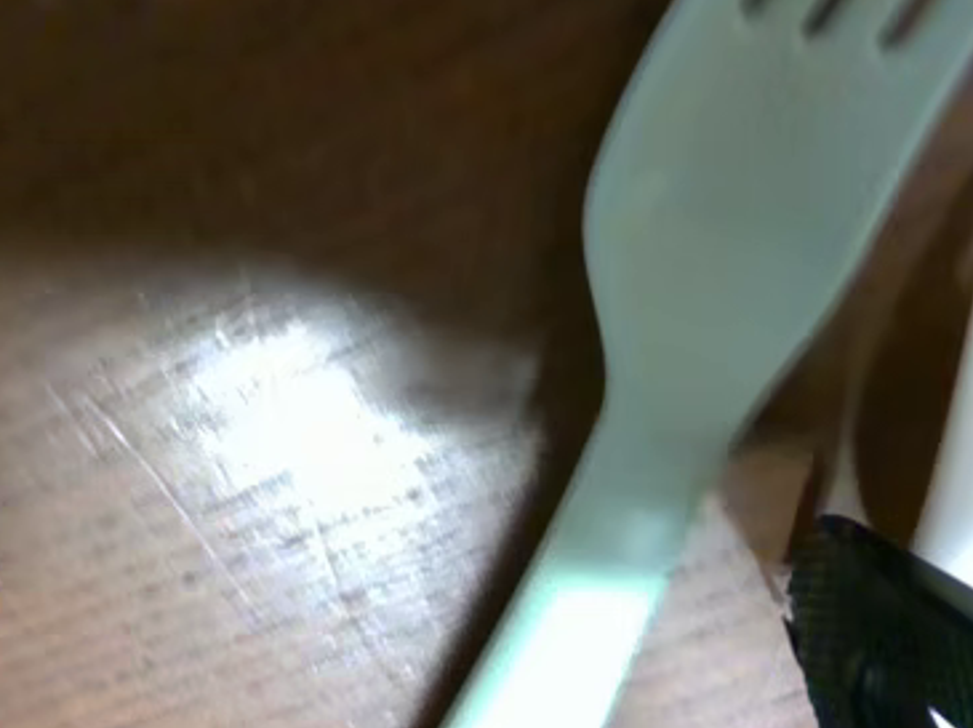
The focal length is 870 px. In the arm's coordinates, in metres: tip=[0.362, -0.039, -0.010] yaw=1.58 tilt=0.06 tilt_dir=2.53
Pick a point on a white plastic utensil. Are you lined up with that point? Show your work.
White plastic utensil: at (779, 110)
Where the gripper would land: (376, 551)
Error right in the picture ≈ 0.036 m
Error up in the picture ≈ 0.051 m
Picture right, in the arm's axes = (cos(yaw), sin(yaw)) = (cos(1.58), sin(1.58)) = (-0.009, 1.000)
Picture up, in the arm's axes = (-sin(yaw), cos(yaw)) = (-1.000, -0.009)
Move = error right × picture right + error up × picture up = 0.036 × (-0.009, 1.000) + 0.051 × (-1.000, -0.009) = (-0.051, 0.036) m
New position = tip + move = (0.362, -0.039) + (-0.051, 0.036) = (0.311, -0.003) m
Distance to move = √((-0.051)² + 0.036²) = 0.062 m
Lined up (within 0.02 m)? 0.062 ≥ 0.02, so no
